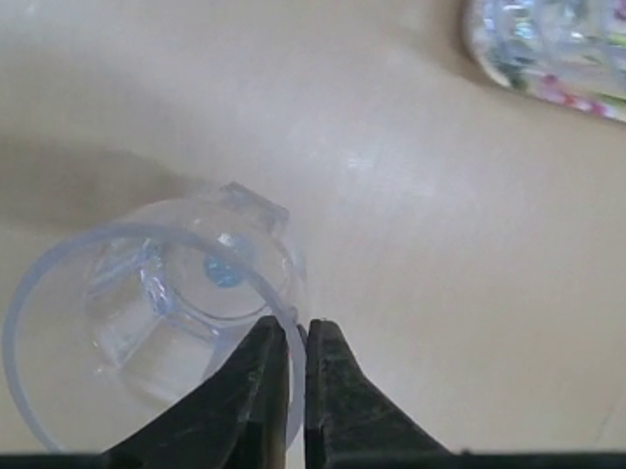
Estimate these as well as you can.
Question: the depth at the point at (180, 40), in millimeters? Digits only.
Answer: 223

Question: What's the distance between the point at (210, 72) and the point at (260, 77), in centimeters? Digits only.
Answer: 1.8

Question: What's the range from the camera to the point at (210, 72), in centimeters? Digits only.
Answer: 22.9

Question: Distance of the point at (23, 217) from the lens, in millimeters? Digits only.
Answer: 215

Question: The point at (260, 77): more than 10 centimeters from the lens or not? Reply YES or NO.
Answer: YES

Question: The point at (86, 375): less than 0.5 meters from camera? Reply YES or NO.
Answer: YES

